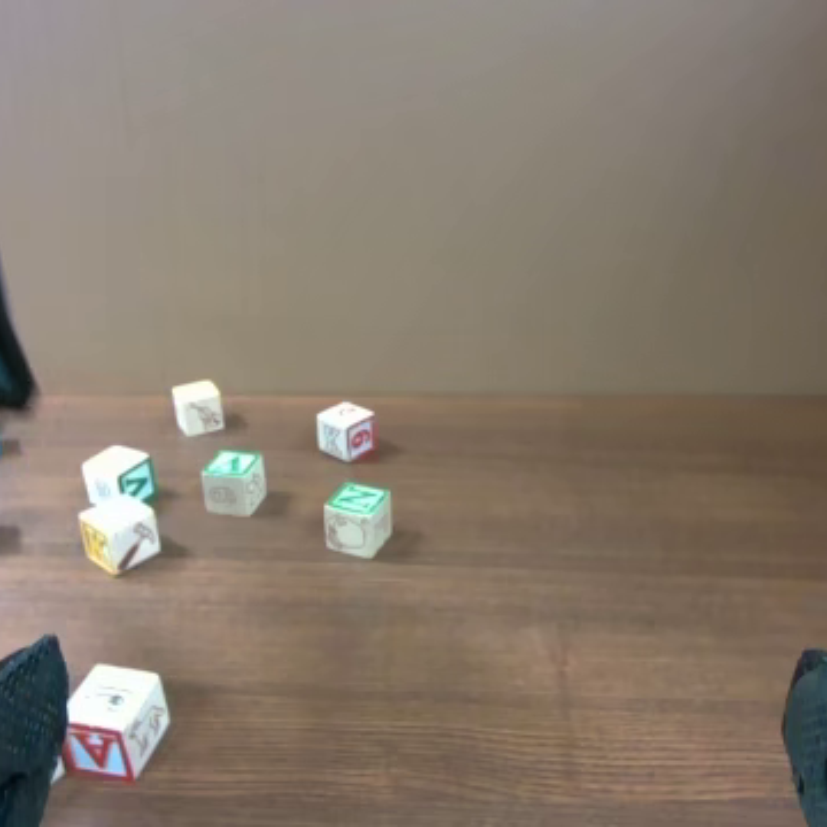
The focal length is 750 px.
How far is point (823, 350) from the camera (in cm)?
62.9
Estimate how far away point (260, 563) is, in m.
0.425
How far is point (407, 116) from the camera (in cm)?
55.1
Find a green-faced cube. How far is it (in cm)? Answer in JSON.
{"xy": [233, 478], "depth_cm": 45.8}
